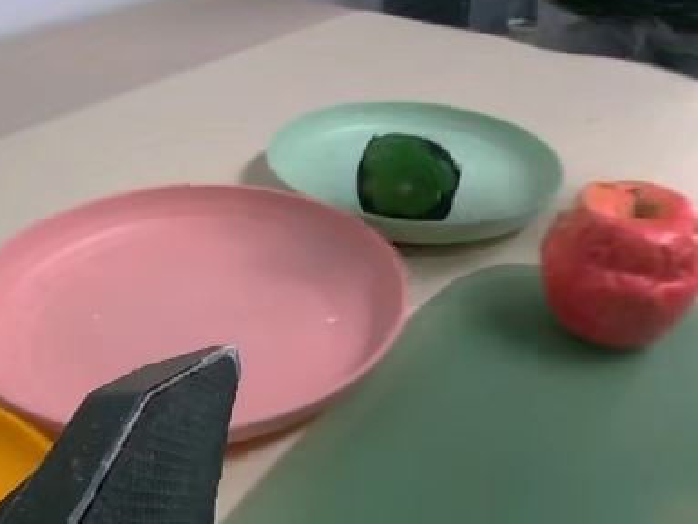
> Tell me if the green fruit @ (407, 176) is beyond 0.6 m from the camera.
No.
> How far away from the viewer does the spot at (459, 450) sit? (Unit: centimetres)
Around 27.4 cm.
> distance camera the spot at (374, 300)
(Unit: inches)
Around 13.8 in.
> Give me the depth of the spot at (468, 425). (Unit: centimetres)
Around 28.6 cm.
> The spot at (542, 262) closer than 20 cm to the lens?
No.
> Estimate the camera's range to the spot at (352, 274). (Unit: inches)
Around 14.7 in.
